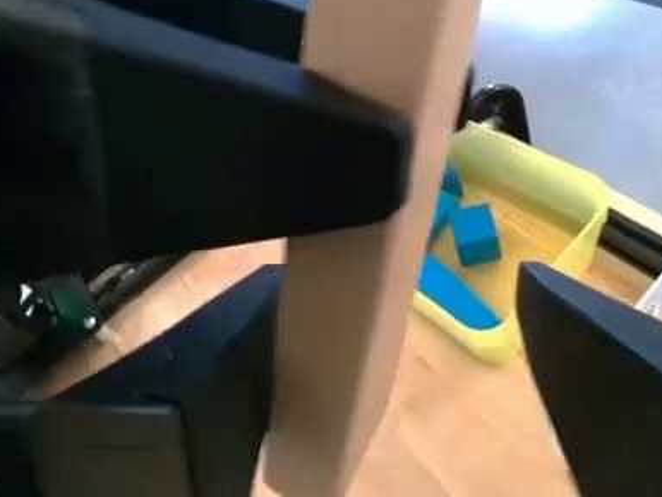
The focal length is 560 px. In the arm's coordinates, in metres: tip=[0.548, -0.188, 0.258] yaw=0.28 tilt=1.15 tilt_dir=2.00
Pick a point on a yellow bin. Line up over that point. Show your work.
Yellow bin: at (549, 189)
Going straight down, the gripper lands at: (408, 283)
Error right in the image ≈ 0.058 m
Error up in the image ≈ 0.201 m
Image right, in the arm's axes = (cos(yaw), sin(yaw)) = (cos(0.28), sin(0.28)) = (0.961, 0.276)
Image up, in the arm's axes = (-sin(yaw), cos(yaw)) = (-0.276, 0.961)
Move = error right × image right + error up × image up = 0.058 × (0.961, 0.276) + 0.201 × (-0.276, 0.961) = (0.000, 0.209) m
New position = tip + move = (0.548, -0.188) + (0.000, 0.209) = (0.548, 0.021) m
Length of the move = √(0.000² + 0.209²) = 0.209 m
Lined up to begin with (within 0.02 m)? 0.209 ≥ 0.02, so no
